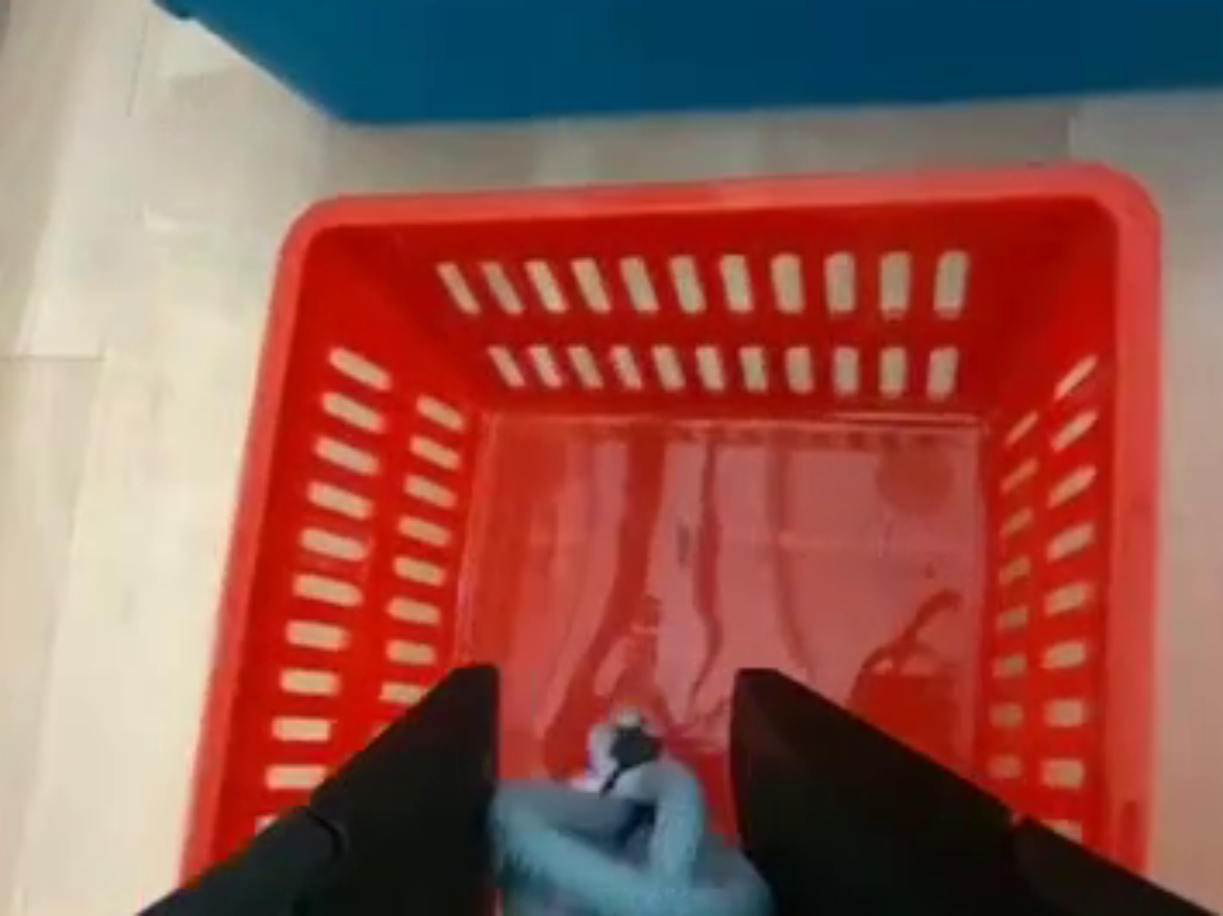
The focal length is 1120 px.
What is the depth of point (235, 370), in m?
0.23
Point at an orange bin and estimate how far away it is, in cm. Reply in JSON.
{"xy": [694, 432], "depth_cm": 19.4}
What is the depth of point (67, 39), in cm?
26.5
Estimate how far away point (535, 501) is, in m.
0.20
